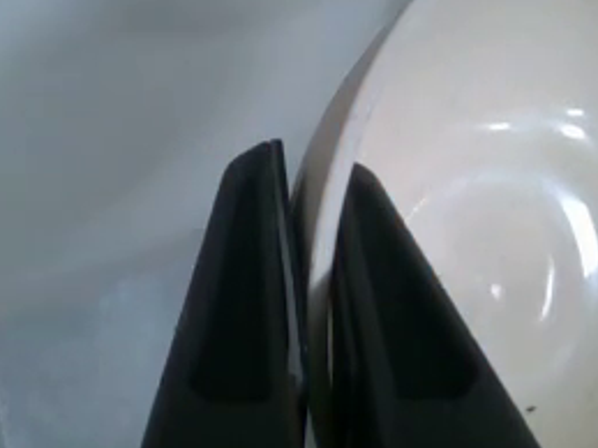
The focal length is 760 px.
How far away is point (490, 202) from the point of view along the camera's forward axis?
0.545ft

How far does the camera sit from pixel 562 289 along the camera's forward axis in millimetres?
172

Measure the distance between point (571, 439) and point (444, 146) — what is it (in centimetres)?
7.0

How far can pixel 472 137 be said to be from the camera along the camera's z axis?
160mm

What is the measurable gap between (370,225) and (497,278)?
3.06 inches

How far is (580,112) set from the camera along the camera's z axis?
16.5cm

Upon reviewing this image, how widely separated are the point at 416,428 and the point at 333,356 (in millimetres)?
20

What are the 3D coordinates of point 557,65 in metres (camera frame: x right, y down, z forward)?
(0.052, -0.032, 0.156)

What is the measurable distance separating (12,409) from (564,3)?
27.37 inches

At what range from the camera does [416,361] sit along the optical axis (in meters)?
0.083

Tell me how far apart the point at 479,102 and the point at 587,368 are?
6.5 centimetres

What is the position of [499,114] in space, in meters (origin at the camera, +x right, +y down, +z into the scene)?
(0.041, -0.023, 0.160)

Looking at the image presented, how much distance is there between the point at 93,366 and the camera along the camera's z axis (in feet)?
2.398

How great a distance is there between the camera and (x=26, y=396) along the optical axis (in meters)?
0.719

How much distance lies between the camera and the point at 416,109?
0.147 meters

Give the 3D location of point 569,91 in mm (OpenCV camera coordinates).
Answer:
(56, -28, 161)

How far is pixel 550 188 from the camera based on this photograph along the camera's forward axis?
0.555 feet
